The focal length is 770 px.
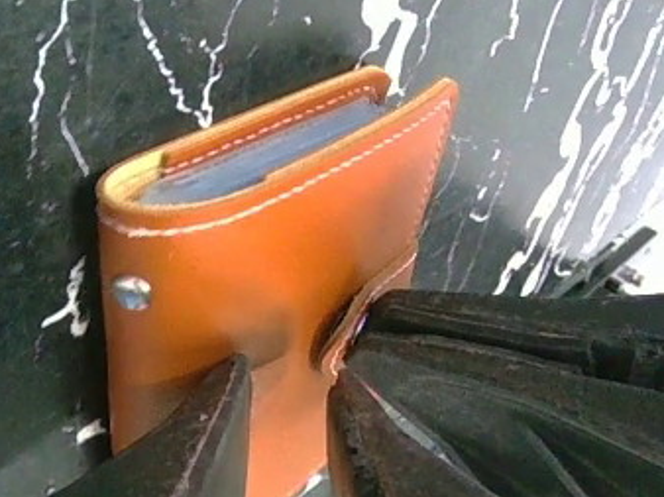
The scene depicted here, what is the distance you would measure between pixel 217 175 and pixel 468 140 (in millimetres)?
108

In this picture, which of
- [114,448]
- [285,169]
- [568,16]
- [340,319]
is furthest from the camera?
[568,16]

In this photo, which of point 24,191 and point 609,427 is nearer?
point 24,191

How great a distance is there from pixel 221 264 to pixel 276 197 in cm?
1.3

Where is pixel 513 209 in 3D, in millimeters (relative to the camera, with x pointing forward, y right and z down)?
(279, 65, -14)

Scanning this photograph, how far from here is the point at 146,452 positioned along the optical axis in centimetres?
9.9

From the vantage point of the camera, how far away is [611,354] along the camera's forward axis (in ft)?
0.494

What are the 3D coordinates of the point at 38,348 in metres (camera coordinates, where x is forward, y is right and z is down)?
(0.121, -0.047, 0.016)

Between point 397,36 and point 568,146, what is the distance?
0.502 feet

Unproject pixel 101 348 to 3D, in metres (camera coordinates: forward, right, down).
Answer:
(0.134, -0.041, 0.018)

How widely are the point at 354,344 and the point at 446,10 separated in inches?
2.93

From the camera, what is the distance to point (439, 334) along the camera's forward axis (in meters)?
0.163

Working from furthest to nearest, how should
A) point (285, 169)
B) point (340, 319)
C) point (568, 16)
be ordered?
point (568, 16)
point (340, 319)
point (285, 169)

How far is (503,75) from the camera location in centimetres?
21.1

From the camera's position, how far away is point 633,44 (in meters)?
0.287

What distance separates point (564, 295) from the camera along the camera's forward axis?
0.431m

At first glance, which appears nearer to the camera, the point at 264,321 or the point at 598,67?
the point at 264,321

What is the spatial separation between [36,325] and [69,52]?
4.4cm

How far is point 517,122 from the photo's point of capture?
0.238 meters

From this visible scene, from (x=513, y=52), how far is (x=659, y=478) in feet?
0.393

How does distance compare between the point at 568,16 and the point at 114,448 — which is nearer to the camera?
the point at 114,448

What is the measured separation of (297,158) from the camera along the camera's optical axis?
134mm

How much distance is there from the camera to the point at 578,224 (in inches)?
14.61
